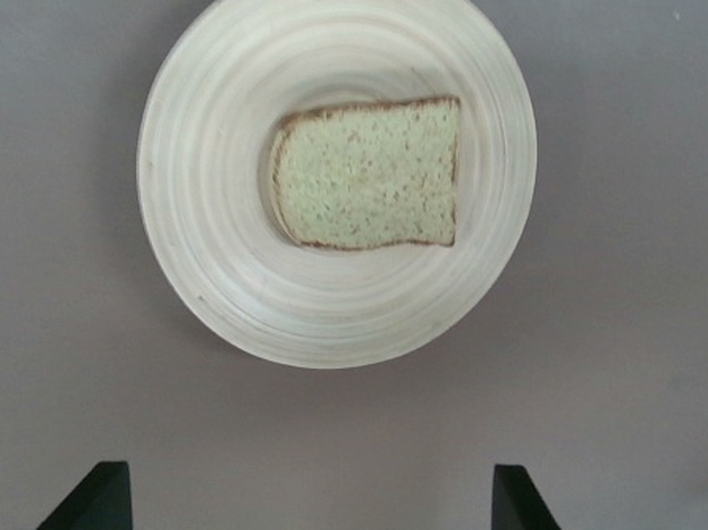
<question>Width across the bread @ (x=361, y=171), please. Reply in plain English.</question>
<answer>Close to 14.2 cm.</answer>
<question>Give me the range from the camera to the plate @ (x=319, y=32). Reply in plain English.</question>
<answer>Maybe 42.8 cm.</answer>
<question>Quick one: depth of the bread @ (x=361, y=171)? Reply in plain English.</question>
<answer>Its depth is about 46.2 cm.</answer>
